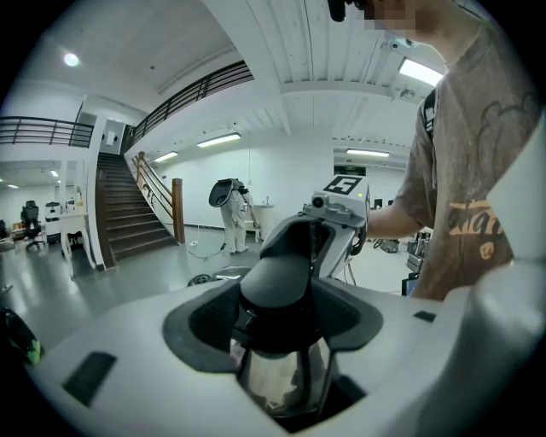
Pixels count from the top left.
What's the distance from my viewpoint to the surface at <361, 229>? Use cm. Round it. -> 16 cm, roughly.
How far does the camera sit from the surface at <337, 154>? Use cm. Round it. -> It's 355 cm away.
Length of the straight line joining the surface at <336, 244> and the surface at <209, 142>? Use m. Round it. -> ~3.40 m
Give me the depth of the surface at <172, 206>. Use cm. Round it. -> 210 cm from the camera.
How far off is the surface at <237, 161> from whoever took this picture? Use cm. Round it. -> I'd estimate 304 cm.
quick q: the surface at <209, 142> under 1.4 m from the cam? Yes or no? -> no
